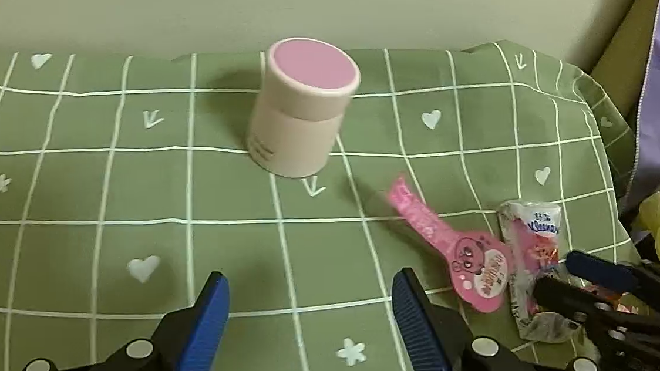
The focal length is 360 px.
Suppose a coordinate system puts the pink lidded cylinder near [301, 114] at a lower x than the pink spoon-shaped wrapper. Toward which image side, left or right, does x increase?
right

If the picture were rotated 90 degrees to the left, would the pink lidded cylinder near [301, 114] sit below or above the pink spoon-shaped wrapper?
below

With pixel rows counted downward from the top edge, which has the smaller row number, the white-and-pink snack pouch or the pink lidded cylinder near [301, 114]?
the pink lidded cylinder

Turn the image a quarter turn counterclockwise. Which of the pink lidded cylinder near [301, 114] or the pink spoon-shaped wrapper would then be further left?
the pink lidded cylinder

